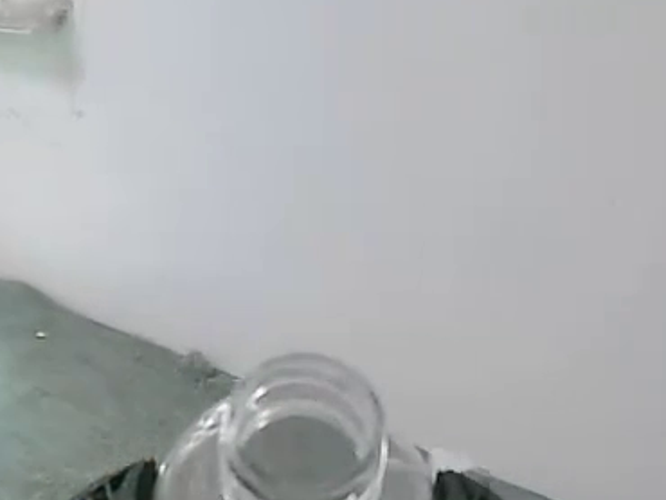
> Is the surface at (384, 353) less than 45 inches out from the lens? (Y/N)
Y
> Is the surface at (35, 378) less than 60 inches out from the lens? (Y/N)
Y
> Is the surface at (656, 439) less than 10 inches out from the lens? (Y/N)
N
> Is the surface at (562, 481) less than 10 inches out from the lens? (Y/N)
N
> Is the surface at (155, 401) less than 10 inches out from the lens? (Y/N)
N
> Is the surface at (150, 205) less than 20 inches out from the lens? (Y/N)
N
